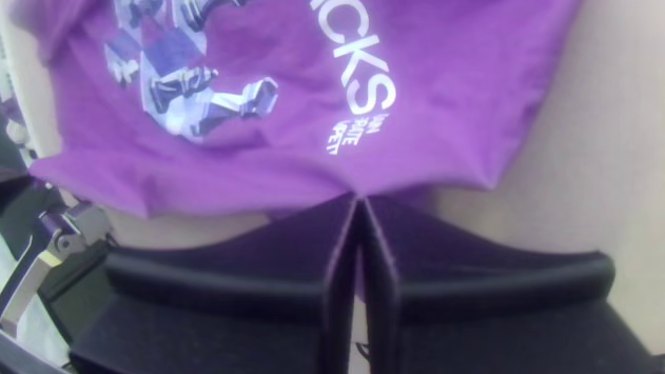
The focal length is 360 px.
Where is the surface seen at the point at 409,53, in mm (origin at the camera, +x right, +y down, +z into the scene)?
(36, -62, 159)

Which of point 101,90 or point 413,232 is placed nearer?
point 413,232

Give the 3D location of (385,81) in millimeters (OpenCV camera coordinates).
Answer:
(26, -52, 173)

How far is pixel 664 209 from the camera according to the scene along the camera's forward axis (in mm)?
156

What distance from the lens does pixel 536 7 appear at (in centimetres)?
11.0

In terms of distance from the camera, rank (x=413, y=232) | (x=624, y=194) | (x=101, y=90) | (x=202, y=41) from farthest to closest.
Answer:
(x=101, y=90) > (x=202, y=41) > (x=624, y=194) > (x=413, y=232)

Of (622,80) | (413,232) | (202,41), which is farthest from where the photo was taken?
(202,41)

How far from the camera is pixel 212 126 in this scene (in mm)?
234

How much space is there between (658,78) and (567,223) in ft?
0.343

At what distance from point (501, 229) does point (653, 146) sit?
11.0 cm

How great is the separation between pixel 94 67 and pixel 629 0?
0.450m

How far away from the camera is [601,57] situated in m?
0.133

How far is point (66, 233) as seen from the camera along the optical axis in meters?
0.530

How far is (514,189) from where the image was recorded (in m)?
0.196

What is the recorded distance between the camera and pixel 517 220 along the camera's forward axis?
20.7 centimetres

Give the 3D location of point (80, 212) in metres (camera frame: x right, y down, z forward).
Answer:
(-0.453, 0.073, 0.541)

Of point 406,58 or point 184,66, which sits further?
point 184,66

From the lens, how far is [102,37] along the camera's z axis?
11.38 inches

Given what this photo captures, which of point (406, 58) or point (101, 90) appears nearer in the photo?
point (406, 58)

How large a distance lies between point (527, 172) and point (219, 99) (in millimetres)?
193

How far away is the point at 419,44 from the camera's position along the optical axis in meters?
0.153

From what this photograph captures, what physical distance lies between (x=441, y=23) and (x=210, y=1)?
15.2 centimetres

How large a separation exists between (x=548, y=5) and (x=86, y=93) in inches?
17.36
